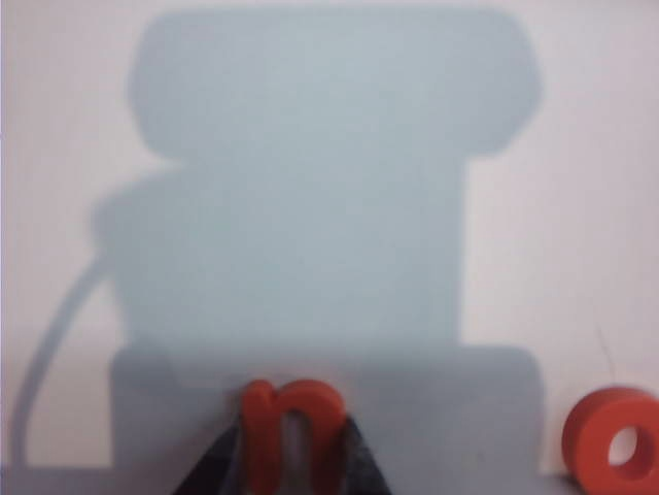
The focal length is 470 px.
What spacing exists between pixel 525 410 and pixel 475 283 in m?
0.030

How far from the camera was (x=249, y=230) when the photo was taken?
9.9 centimetres

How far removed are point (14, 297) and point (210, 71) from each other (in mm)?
63

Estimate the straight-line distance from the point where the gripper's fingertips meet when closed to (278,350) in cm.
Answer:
1.6

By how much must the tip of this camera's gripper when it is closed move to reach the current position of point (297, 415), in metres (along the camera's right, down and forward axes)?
(0.001, -0.002, 0.002)

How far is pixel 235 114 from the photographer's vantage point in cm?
9.6

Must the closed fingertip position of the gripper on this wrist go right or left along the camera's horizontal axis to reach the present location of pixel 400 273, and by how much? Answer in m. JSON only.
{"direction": "right", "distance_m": 0.023}

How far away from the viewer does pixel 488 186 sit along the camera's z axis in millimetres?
98

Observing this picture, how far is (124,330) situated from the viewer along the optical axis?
0.101m

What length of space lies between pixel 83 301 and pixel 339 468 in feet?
0.210

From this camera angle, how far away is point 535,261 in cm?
9.9

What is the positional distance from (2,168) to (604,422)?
136 millimetres

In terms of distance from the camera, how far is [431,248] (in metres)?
0.099

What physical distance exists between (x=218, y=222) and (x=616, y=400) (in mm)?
91

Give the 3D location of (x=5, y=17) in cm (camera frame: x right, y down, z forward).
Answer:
(-6.7, -4.7, 9.4)

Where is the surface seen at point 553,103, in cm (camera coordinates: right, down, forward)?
(4.4, -2.9, 9.6)

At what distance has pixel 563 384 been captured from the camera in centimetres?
10.2

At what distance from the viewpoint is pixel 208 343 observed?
0.101 metres

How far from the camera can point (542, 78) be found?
0.095 m

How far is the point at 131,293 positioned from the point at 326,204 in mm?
46

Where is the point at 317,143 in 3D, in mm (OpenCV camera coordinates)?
(-4, -21, 97)
